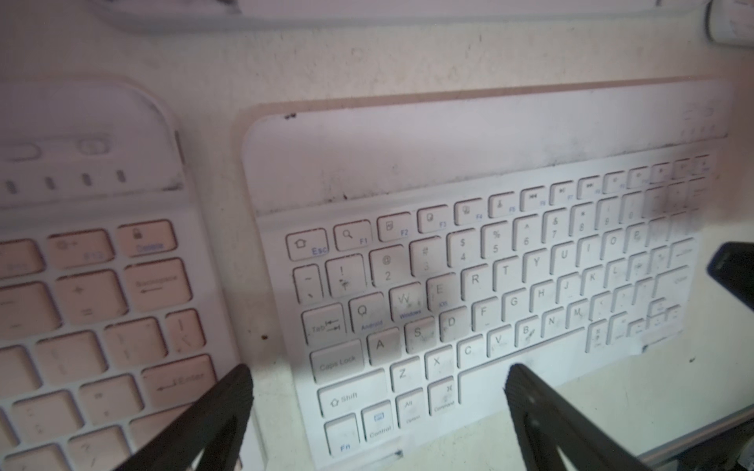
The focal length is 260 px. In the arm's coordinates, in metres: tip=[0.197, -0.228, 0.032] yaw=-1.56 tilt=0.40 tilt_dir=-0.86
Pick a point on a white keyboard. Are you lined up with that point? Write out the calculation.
White keyboard: pixel (433, 285)
Going straight down, the gripper lands at: (362, 342)
Gap right in the picture: about 0.034 m
Gap up in the picture: about 0.022 m
Picture right, in the arm's axes = (cos(yaw), sin(yaw)) = (cos(-1.56), sin(-1.56)) = (0.011, -1.000)
Picture up, in the arm's axes = (-sin(yaw), cos(yaw)) = (1.000, 0.011)
Move = gap right * picture right + gap up * picture up = 0.034 * (0.011, -1.000) + 0.022 * (1.000, 0.011) = (0.022, -0.034) m
Target = tip + move = (0.197, -0.228) + (0.022, -0.034) = (0.219, -0.262) m
Length of the move = sqrt(0.022^2 + (-0.034)^2) = 0.040 m
Lined up (within 0.02 m)? 0.040 >= 0.02, so no
